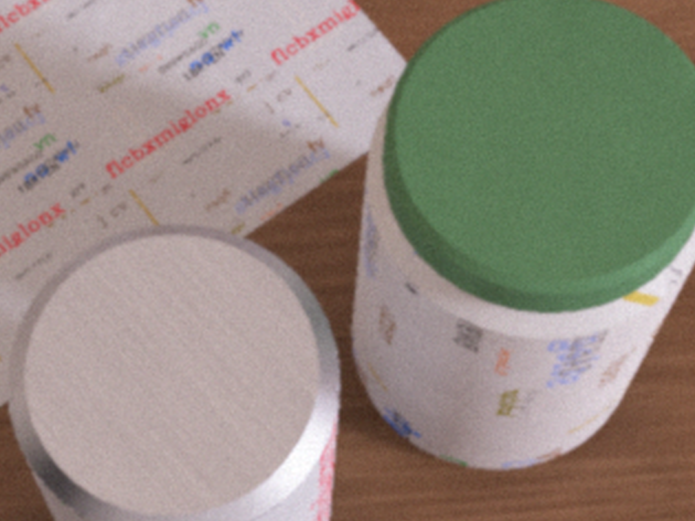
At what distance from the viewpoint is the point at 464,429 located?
468mm

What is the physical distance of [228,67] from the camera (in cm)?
54.1

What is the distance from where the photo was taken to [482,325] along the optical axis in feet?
1.321

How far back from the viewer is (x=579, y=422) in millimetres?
472

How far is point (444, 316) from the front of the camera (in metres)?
0.408

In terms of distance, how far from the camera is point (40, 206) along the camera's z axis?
1.721 feet

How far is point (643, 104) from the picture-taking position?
15.73 inches
